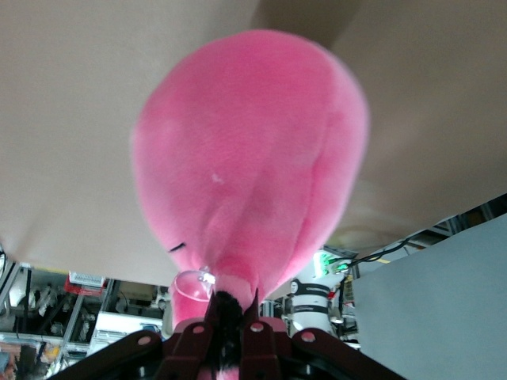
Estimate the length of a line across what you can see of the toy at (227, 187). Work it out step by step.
Actual span ≈ 14.4 cm
Edge pixels: (179, 269), (313, 43)
Span in the image = √((313 - 179)² + (269 - 43)²) = 263 px
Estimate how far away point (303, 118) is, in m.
0.14
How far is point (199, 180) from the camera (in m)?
0.14
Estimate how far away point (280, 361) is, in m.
0.10
